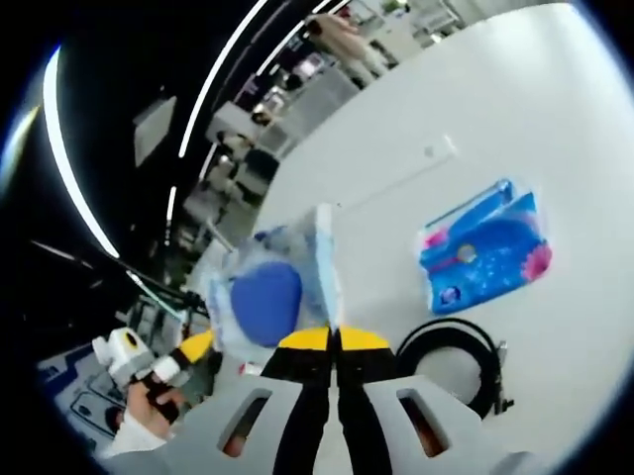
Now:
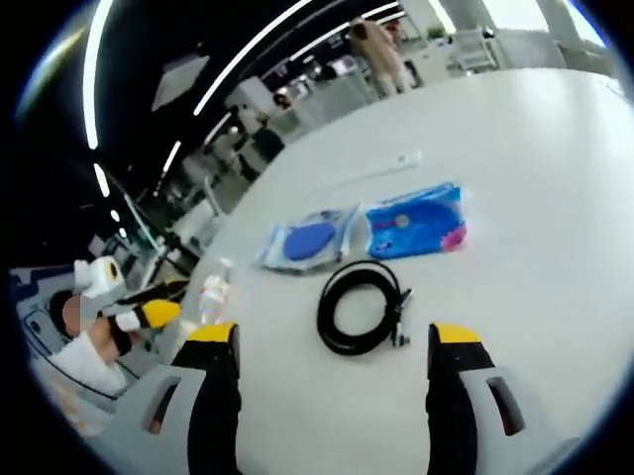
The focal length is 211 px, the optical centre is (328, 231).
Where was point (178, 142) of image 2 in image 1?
[173, 187]
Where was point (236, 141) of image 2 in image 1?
[229, 169]
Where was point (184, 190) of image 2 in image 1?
[194, 231]
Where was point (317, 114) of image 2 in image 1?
[300, 121]
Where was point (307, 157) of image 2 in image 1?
[308, 173]
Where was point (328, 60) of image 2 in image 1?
[293, 65]
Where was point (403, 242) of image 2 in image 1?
[475, 284]
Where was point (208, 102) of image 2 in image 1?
[190, 141]
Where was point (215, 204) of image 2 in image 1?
[225, 242]
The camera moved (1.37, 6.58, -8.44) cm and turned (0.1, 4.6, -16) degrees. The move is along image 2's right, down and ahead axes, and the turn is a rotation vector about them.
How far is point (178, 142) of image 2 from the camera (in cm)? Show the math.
Match in image 1: (173, 187)
Lens distortion: too large to triangulate
Depth by eye ≈ 356.6 cm
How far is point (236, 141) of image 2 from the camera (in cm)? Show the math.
Match in image 1: (229, 169)
Lens distortion: too large to triangulate
Depth by eye ≈ 402.0 cm
